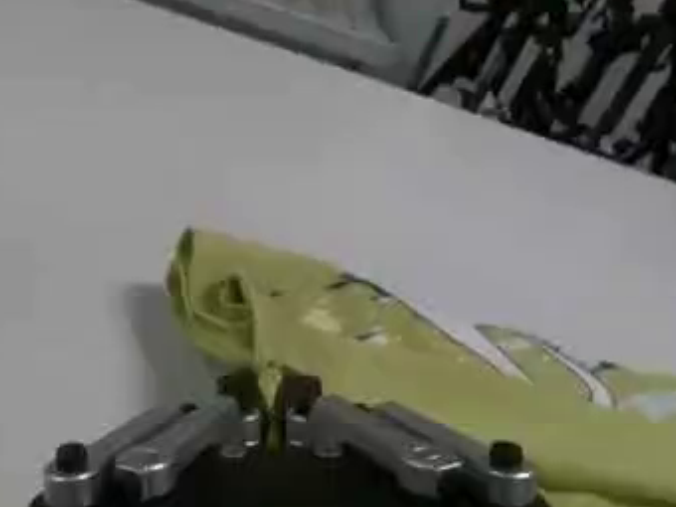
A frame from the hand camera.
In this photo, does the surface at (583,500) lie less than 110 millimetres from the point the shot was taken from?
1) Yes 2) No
2) No

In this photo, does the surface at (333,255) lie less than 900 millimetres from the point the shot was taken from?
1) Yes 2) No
1) Yes

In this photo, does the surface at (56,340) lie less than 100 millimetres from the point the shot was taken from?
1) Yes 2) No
2) No

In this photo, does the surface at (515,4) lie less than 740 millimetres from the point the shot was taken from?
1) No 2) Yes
1) No

